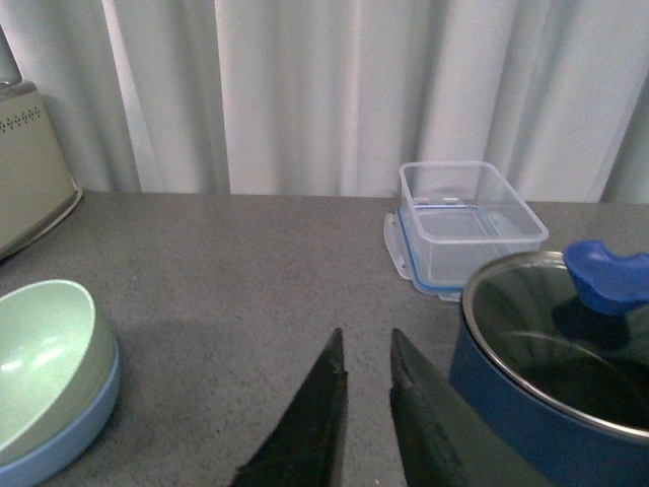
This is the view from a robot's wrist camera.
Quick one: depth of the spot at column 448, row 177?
60 centimetres

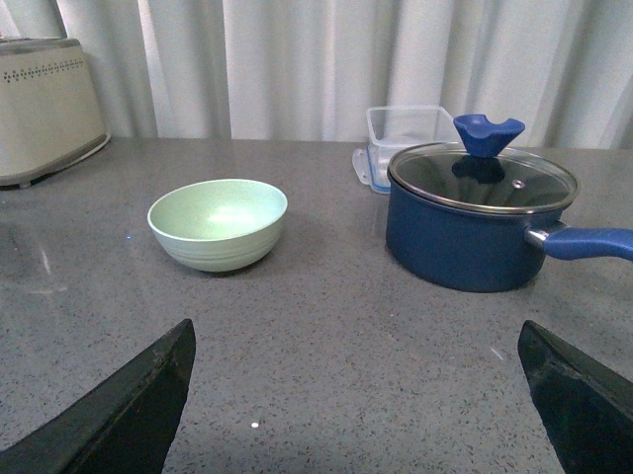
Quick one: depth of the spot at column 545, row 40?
63 centimetres

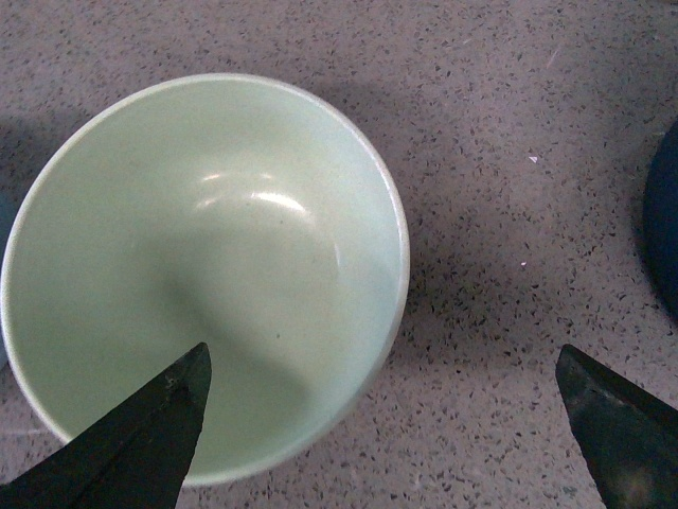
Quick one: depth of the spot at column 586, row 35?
20 centimetres

